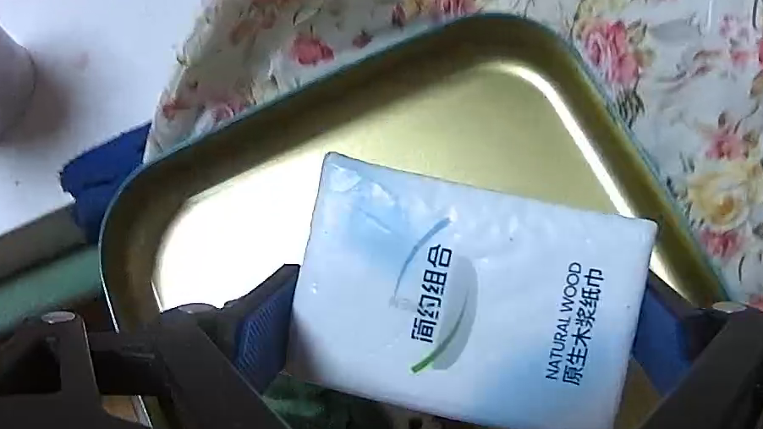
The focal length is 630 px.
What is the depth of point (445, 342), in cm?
10.8
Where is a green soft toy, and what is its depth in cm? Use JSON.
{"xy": [310, 411], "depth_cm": 15.8}
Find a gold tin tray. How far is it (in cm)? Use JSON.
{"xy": [428, 94], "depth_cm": 25.6}
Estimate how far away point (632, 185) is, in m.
0.23
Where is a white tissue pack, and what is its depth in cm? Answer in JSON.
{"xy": [474, 297], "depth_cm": 11.0}
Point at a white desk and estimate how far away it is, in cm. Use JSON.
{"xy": [140, 1], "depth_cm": 28.8}
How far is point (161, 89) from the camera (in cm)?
26.8
